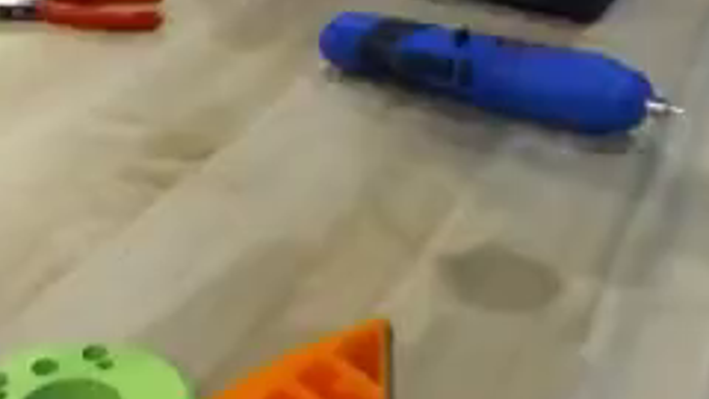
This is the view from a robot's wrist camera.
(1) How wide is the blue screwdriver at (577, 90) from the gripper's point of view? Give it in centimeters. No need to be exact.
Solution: The real-world width of the blue screwdriver at (577, 90) is close to 4 cm.
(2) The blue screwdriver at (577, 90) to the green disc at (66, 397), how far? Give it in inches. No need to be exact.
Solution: From the blue screwdriver at (577, 90) to the green disc at (66, 397) it is 14 in.
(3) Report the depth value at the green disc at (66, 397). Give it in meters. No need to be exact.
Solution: Along the camera's viewing axis, the green disc at (66, 397) is 0.40 m out.
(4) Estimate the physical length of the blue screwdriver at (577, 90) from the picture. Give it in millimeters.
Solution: At its longest, the blue screwdriver at (577, 90) measures roughly 222 mm.
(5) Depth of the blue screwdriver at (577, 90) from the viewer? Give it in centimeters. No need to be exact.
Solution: Along the camera's viewing axis, the blue screwdriver at (577, 90) is 61 cm out.
